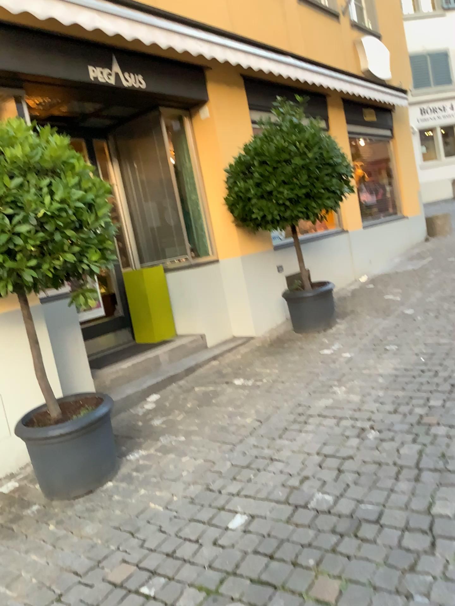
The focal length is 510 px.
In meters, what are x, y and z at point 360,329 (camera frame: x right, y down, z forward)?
(1.31, 0.32, 4.98)

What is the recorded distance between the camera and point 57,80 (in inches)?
154

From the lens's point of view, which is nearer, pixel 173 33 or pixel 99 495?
pixel 99 495

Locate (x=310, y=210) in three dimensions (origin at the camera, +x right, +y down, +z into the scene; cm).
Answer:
(81, -82, 485)

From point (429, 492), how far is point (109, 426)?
5.78 feet

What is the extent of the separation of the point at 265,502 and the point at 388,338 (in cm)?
253

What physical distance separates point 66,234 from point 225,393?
2039 millimetres

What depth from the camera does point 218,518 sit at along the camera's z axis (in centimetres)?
237

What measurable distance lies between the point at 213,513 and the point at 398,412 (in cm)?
132

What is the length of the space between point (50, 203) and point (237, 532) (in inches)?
68.3

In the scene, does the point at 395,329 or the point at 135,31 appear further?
the point at 395,329

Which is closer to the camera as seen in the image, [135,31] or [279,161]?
[135,31]

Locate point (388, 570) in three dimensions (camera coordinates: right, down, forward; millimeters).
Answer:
(586, 990, 1828)

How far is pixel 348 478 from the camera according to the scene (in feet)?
8.07

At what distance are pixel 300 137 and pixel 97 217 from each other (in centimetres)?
273

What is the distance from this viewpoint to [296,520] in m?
2.22

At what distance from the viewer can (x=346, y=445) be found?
2.79m

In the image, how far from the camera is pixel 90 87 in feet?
13.8

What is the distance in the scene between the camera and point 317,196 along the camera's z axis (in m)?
4.74

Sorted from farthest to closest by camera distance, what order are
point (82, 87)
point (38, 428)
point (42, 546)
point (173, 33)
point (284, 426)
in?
point (173, 33), point (82, 87), point (284, 426), point (38, 428), point (42, 546)

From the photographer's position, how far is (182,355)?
4945mm

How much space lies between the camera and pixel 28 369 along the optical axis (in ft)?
11.3

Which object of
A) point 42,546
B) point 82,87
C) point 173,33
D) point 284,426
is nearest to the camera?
point 42,546
